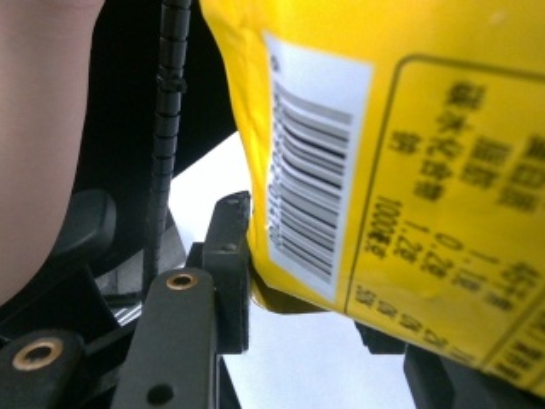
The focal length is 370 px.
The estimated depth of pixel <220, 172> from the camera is 40 centimetres.
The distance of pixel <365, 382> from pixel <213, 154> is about 30 centimetres.
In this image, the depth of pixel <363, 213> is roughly 6 centimetres.
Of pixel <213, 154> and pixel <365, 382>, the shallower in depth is pixel <365, 382>.
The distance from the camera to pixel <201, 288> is 7 centimetres.
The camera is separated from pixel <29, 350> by 6 centimetres.
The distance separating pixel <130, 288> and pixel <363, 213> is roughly 147 centimetres.
